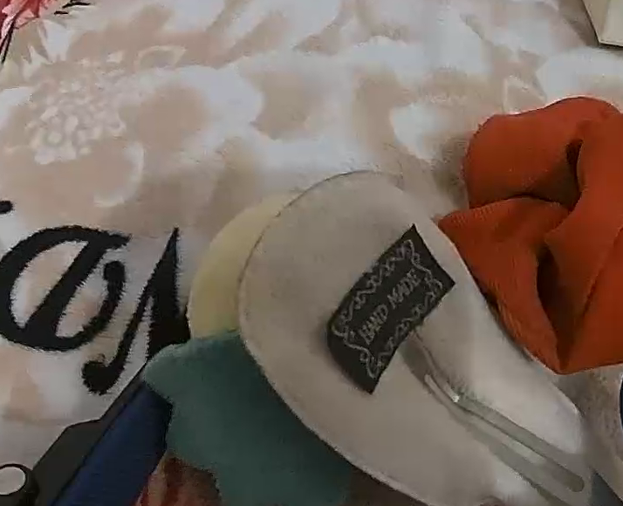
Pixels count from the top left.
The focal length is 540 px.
What's farther from the viewpoint: the grey felt hair clip at x=397, y=334 or the point at x=120, y=23? -> point at x=120, y=23
What's farther from the viewpoint: the orange scrunchie at x=606, y=229 or the point at x=564, y=105? -> point at x=564, y=105
What's farther from the viewpoint: the point at x=427, y=107 or the point at x=30, y=429? -> point at x=427, y=107
